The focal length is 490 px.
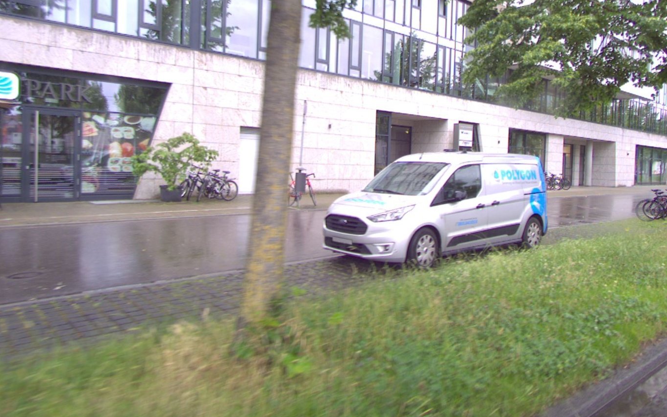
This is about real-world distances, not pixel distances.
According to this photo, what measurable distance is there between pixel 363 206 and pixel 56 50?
1122cm

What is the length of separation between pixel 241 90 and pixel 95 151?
17.3 feet

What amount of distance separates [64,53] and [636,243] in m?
14.6

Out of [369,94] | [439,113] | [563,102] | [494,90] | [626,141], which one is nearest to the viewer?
[494,90]

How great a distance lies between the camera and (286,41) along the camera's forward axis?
3.15 m

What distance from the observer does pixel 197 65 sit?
16171 mm

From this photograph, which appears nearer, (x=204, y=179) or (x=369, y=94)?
(x=204, y=179)

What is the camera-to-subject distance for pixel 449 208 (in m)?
7.40

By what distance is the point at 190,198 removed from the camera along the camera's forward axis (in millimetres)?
16026

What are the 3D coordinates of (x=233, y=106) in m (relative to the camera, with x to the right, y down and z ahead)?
(-3.59, -3.52, 17.15)

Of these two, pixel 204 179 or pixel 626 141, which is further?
pixel 626 141

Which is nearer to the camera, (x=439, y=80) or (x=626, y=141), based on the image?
(x=439, y=80)

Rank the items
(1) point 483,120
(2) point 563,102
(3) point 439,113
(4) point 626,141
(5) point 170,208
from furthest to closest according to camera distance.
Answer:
(4) point 626,141, (1) point 483,120, (3) point 439,113, (5) point 170,208, (2) point 563,102

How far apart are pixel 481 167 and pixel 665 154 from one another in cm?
4899

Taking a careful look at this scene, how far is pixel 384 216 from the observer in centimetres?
699

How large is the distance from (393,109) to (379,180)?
14.5 m

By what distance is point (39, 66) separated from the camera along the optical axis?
13.4 m

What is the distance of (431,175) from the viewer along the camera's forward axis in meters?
9.15

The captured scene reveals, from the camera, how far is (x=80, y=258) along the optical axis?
24.4ft

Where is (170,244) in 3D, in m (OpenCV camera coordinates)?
(-4.87, 1.03, 14.69)

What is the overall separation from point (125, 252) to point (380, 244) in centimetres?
417

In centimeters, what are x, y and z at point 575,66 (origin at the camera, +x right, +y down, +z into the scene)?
(471, -266, 928)

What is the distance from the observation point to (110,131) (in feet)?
48.9
